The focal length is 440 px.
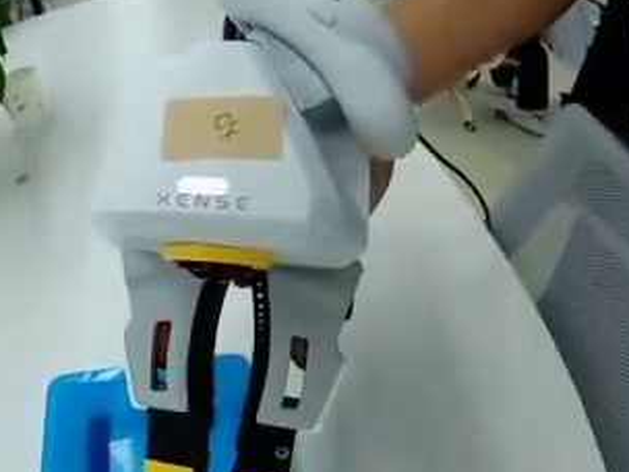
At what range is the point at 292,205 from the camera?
0.285 ft

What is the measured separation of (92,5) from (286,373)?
1.479m

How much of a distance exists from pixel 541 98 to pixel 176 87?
2.525 metres

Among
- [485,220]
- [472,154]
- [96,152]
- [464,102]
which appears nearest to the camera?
[485,220]

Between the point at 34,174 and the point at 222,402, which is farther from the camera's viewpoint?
the point at 34,174

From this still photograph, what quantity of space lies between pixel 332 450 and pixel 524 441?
0.143 m

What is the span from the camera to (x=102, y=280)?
13.17 inches

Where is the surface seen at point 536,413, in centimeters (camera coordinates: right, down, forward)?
(17.4, 11.7, 27.7)

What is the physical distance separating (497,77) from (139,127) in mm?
2740

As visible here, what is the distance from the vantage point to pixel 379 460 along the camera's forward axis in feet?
0.810

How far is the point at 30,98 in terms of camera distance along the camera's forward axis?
525mm

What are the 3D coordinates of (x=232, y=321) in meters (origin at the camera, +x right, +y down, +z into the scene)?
(-0.060, 0.063, 0.314)

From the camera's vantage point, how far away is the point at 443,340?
31.6 cm

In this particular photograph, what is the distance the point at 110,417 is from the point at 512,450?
0.909ft

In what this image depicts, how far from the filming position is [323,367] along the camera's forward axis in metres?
0.149

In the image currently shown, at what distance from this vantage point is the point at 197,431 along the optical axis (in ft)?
0.481

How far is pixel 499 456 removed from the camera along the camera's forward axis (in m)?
0.253

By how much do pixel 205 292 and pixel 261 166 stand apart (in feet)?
0.262

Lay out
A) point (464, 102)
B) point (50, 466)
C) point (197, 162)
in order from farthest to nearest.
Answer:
1. point (464, 102)
2. point (50, 466)
3. point (197, 162)

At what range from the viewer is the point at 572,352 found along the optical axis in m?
0.345

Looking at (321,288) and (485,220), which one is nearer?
(321,288)

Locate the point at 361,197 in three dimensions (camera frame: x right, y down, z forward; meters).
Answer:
(0.013, -0.011, 0.120)
